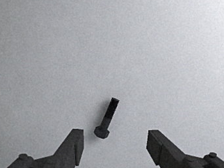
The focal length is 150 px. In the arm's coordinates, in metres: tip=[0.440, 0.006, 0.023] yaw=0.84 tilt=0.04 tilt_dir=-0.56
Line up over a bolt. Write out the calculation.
Bolt: pixel (106, 119)
Spot straight below the gripper: (111, 110)
Offset right in the picture: about -0.006 m
Offset up in the picture: about -0.013 m
Picture right, in the arm's axes = (cos(yaw), sin(yaw)) = (cos(0.84), sin(0.84)) = (0.667, 0.745)
Picture up, in the arm's axes = (-sin(yaw), cos(yaw)) = (-0.745, 0.667)
Move = offset right * picture right + offset up * picture up = -0.006 * (0.667, 0.745) + (-0.013) * (-0.745, 0.667) = (0.006, -0.013) m
New position = tip + move = (0.440, 0.006) + (0.006, -0.013) = (0.446, -0.007) m
Length of the move = sqrt(0.006^2 + (-0.013)^2) = 0.014 m
Lined up to begin with (within 0.02 m)? 0.014 < 0.02, so yes
